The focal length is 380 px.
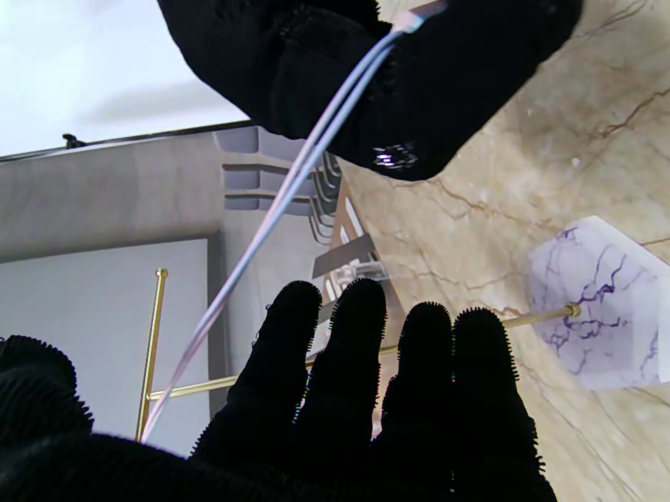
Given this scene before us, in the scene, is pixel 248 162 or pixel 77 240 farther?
pixel 248 162

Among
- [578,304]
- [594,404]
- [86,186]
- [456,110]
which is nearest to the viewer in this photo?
[456,110]

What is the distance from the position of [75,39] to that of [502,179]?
5.163 feet

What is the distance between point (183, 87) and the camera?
146.7 cm

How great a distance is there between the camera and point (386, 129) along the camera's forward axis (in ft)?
0.258

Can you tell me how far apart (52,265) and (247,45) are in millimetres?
789

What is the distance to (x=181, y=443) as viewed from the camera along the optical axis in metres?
0.478

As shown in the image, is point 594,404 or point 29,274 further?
point 29,274

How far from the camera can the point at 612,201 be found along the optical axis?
8.11 inches

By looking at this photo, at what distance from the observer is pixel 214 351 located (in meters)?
0.571

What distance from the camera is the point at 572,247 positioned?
0.218m

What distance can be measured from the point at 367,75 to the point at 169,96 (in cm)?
165.0

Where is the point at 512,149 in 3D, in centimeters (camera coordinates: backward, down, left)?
(-27.8, -7.1, -12.5)

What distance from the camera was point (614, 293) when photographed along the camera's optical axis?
0.639 ft

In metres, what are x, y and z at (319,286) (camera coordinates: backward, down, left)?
(-0.672, 0.064, 0.028)

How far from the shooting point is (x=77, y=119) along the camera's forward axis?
4.769 feet

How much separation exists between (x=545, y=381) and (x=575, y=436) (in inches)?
1.52

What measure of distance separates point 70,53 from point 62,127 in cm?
29.8

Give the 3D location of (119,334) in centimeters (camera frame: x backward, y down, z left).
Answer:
(-58.9, 13.3, 34.6)

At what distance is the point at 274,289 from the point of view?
2.194 ft

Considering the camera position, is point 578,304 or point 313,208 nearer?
point 578,304

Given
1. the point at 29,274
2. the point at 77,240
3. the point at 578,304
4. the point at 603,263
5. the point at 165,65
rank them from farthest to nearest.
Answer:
the point at 165,65 → the point at 77,240 → the point at 29,274 → the point at 578,304 → the point at 603,263
